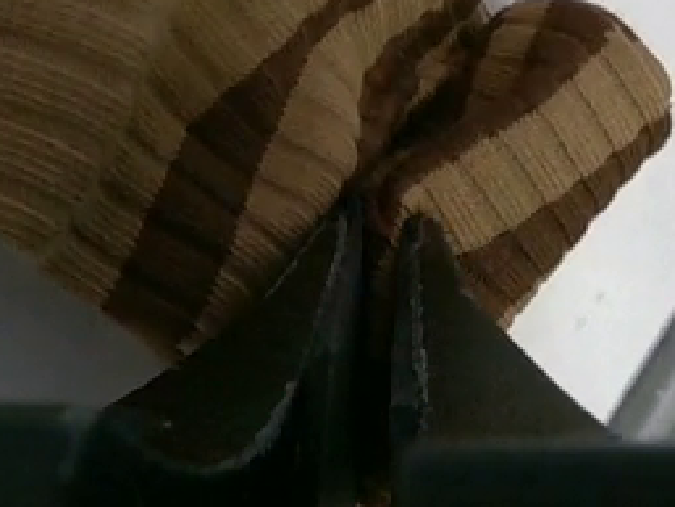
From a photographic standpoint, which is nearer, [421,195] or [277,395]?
[277,395]

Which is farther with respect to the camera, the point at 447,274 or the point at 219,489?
the point at 447,274

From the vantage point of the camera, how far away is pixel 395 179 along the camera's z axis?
14.4cm

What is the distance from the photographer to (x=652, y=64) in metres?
0.154

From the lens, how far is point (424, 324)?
0.332ft

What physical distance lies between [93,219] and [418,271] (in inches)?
1.49

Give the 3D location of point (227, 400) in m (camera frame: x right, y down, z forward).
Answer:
(-0.008, 0.011, 0.083)

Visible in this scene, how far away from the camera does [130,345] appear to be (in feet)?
0.480

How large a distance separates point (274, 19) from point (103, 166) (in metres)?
0.028

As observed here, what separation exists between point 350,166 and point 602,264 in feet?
0.352

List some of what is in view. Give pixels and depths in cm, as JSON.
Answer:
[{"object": "brown-and-tan striped sock", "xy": [250, 56], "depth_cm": 12.7}]

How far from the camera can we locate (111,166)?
12.0cm

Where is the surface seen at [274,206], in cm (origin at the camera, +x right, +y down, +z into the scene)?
(-0.8, -0.6, 13.4)

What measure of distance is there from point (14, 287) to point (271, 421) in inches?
2.54

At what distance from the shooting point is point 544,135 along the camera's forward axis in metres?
0.149

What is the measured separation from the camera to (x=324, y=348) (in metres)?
0.096

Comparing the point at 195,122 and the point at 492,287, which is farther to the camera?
the point at 492,287

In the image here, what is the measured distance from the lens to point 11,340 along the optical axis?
134 millimetres
